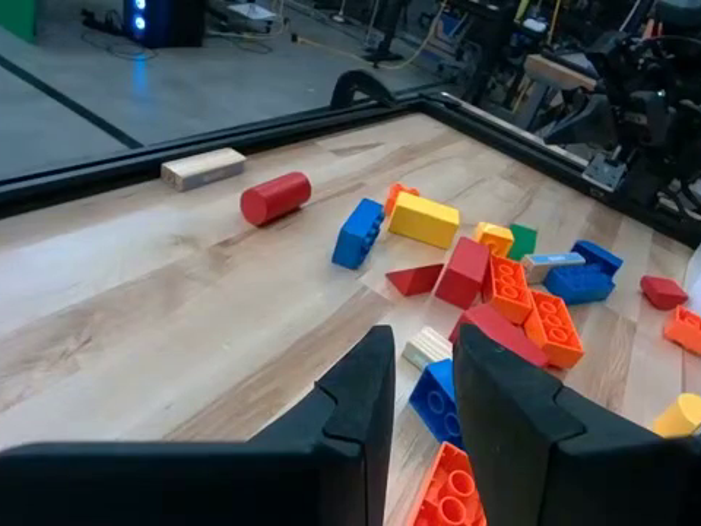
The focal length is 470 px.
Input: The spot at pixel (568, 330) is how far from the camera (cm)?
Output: It's 35.4 centimeters away.
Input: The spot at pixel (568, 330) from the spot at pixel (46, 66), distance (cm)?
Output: The distance is about 317.9 centimeters.
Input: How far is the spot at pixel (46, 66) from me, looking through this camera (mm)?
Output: The depth is 2685 millimeters.
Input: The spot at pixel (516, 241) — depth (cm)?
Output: Close to 46.0 centimeters.
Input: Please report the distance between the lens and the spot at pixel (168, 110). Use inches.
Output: Looks like 105.2 inches.
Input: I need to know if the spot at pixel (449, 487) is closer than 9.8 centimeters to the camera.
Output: No
